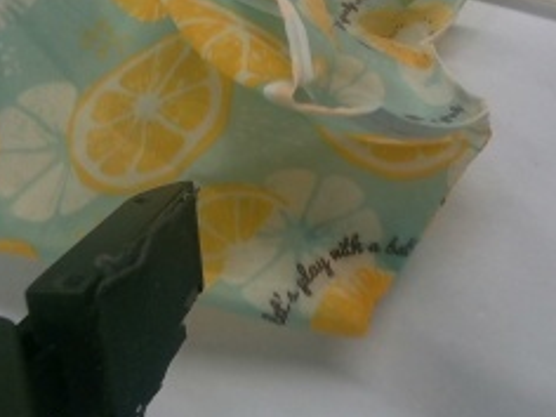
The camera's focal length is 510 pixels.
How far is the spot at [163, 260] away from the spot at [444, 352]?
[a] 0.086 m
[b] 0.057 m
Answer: [a] 0.086 m
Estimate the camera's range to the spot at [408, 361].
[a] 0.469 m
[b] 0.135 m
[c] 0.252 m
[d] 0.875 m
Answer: [b] 0.135 m
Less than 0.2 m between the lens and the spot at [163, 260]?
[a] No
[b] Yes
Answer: [b] Yes
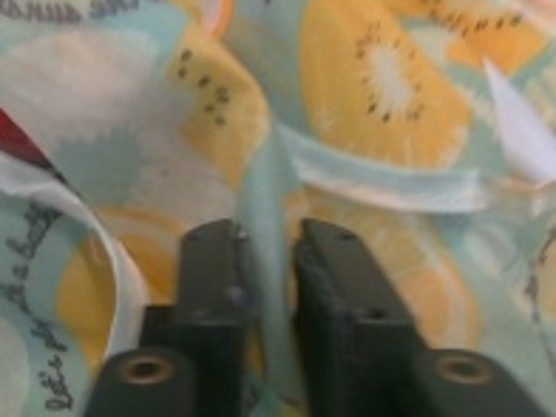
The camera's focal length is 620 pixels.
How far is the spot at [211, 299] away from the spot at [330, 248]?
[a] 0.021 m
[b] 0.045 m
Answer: [a] 0.021 m
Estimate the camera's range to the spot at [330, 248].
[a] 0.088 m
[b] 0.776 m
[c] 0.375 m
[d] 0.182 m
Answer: [a] 0.088 m
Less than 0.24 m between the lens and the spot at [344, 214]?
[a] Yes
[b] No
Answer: [a] Yes
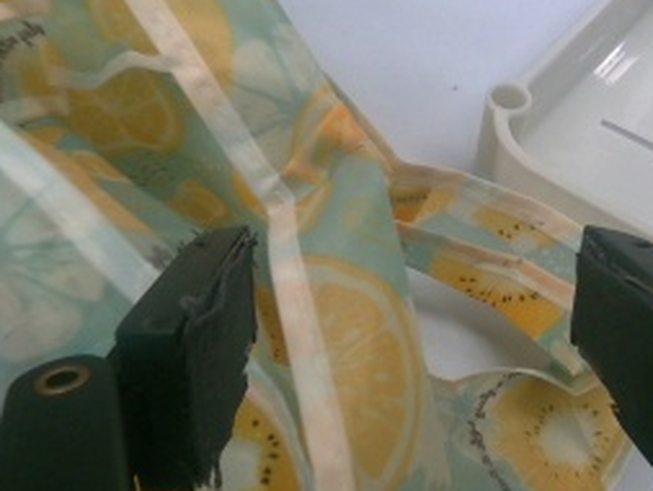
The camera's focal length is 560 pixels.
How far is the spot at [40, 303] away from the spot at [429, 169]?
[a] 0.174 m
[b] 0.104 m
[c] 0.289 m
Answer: [b] 0.104 m
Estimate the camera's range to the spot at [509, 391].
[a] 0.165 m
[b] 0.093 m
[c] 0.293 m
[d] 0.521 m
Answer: [a] 0.165 m
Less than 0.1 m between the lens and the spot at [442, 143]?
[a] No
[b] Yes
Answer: [a] No
